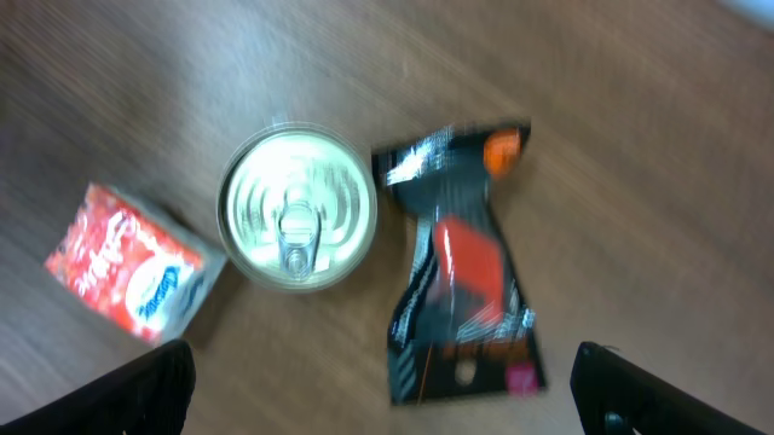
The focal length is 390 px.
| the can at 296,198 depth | 181 mm |
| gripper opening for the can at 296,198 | 75 mm |
